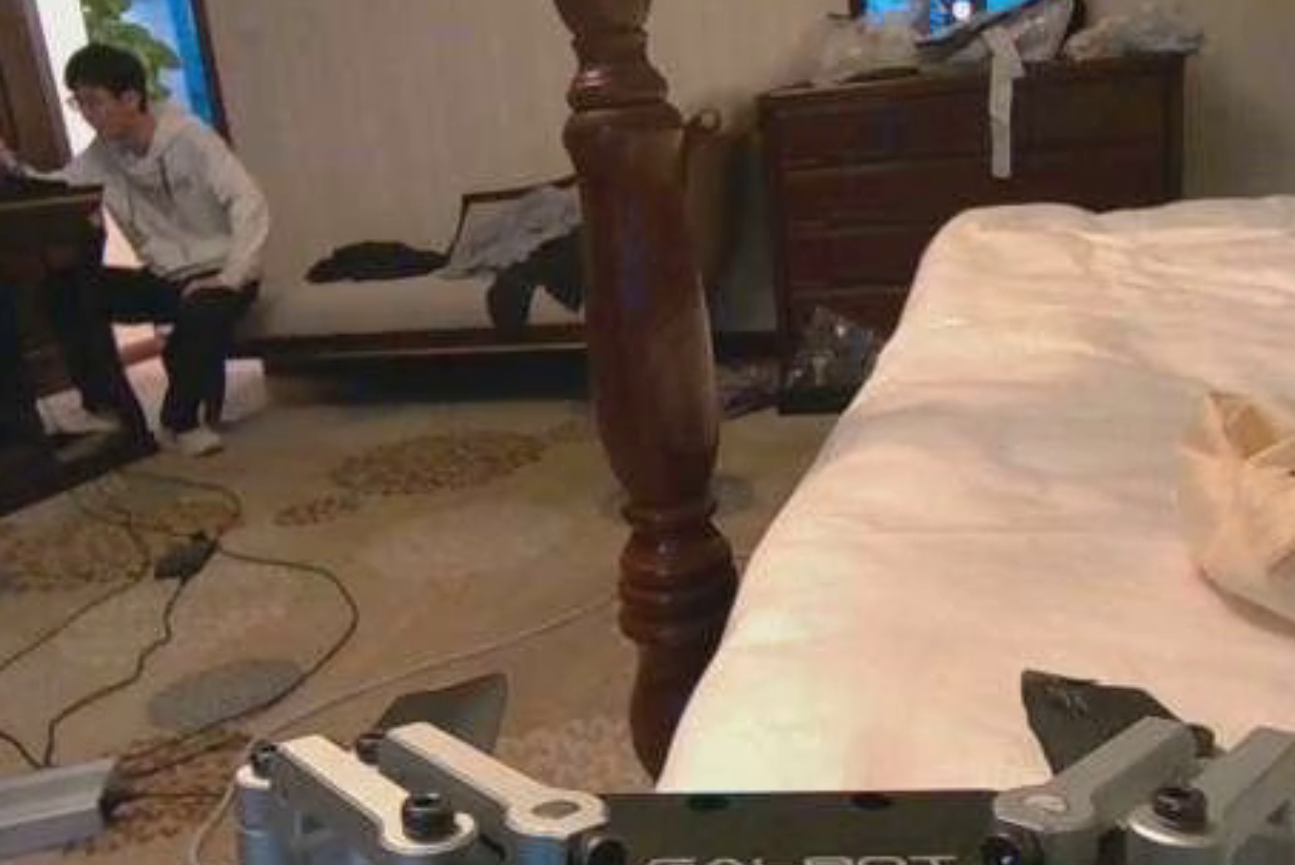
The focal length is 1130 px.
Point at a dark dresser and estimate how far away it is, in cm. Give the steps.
Pixel: (974, 178)
Opposite edges: (773, 217), (1181, 167)
Apparent size = √((1181 - 773)² + (217 - 167)²) = 411 px
Real size ≈ 115.1 cm
Distance = focal length × real size / apparent size = 1130 × 115.1 / 411 = 316.5 cm
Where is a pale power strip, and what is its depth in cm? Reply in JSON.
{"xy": [4, 812], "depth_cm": 145.9}
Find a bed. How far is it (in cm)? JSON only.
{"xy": [1073, 455], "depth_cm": 61.1}
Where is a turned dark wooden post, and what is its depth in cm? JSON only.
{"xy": [637, 284], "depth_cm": 83.3}
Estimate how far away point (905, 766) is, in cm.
33.5
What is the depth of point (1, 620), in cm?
221.9
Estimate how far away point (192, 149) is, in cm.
346.9
